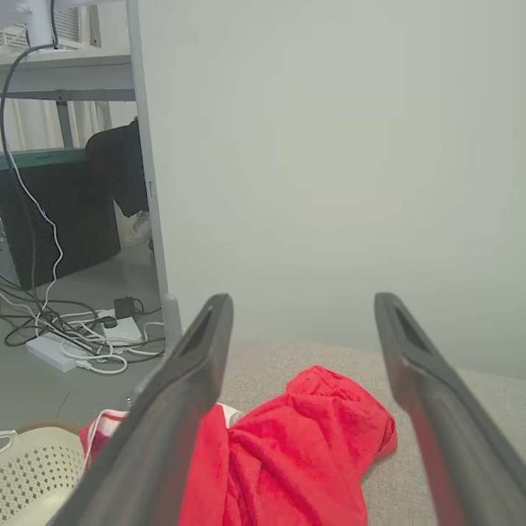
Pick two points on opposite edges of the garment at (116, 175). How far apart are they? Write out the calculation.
Physical size ≈ 34.3 cm
Endpoints: (111, 129), (120, 208)
Apparent size = √((120 - 111)² + (208 - 129)²) = 80 px
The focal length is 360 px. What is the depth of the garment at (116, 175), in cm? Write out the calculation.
Depth = focal length × physical size / apparent size = 360 × 34.3 / 80 = 154.3 cm
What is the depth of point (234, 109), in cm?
66.2
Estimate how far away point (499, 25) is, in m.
0.508
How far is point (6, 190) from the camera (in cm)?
113.2
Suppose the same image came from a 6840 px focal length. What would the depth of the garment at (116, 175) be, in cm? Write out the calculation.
Depth = focal length × physical size / apparent size = 6840 × 34.3 / 80 = 2932.6 cm
